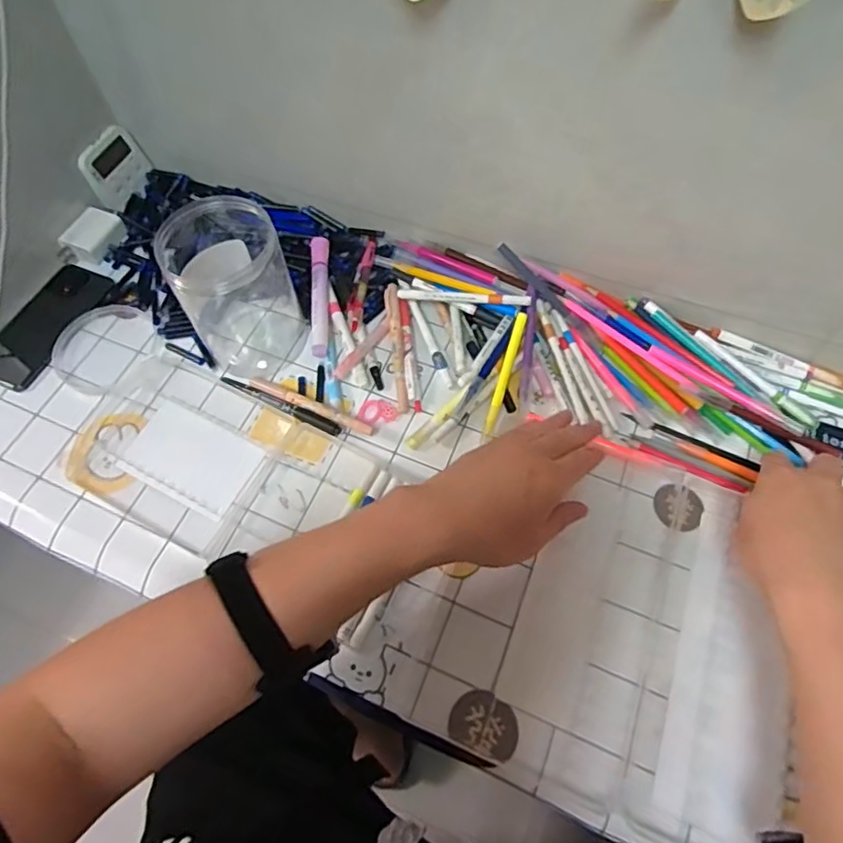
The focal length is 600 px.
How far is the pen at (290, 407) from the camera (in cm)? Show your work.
Opposite edges: (221, 377), (342, 432)
True size across the line of sight ≈ 12.5 cm
Apparent size = sqrt((342 - 221)^2 + (432 - 377)^2) = 133 px
Depth = focal length * true size / apparent size = 600 * 12.5 / 133 = 56.4 cm
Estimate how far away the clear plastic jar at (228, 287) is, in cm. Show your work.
Opposite edges: (196, 200), (271, 379)
True size across the line of sight ≈ 17.9 cm
Apparent size = sqrt((271 - 196)^2 + (379 - 200)^2) = 194 px
Depth = focal length * true size / apparent size = 600 * 17.9 / 194 = 55.4 cm
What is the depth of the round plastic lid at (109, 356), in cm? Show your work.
Opposite edges: (61, 380), (146, 314)
True size across the line of sight ≈ 10.9 cm
Apparent size = sqrt((146 - 61)^2 + (380 - 314)^2) = 108 px
Depth = focal length * true size / apparent size = 600 * 10.9 / 108 = 60.6 cm
